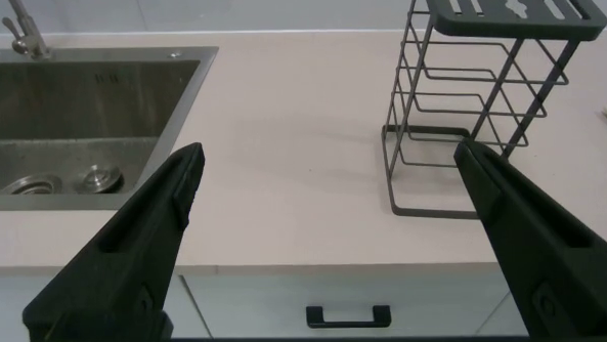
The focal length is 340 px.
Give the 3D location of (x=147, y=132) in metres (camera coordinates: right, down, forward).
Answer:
(-0.326, -0.080, 0.704)

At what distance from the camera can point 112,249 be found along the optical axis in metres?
0.082

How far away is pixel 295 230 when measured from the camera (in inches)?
13.50

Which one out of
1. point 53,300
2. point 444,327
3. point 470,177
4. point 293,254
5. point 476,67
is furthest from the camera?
point 476,67

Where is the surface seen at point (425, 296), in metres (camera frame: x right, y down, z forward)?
(0.135, 0.139, 0.367)

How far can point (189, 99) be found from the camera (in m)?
0.528

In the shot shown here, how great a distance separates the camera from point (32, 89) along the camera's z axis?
2.165 feet

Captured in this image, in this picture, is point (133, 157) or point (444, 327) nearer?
point (444, 327)

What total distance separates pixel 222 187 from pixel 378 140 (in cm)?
21.3

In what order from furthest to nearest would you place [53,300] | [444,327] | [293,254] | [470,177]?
[444,327] → [293,254] → [470,177] → [53,300]

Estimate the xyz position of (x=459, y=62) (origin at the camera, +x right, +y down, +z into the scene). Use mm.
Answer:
(294, -204, 625)

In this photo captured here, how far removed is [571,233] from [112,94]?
75.2cm

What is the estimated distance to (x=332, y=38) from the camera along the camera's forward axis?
27.82 inches

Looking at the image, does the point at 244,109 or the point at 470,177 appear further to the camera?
the point at 244,109

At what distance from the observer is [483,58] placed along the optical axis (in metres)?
0.636

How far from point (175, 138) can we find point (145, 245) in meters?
0.402

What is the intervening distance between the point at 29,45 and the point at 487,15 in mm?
749

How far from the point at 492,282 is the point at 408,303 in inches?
3.62

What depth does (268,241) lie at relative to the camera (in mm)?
333

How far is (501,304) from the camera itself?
1.264 feet

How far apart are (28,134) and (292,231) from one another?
2.277 ft

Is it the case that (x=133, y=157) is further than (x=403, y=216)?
Yes

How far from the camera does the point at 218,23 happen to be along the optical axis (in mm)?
732
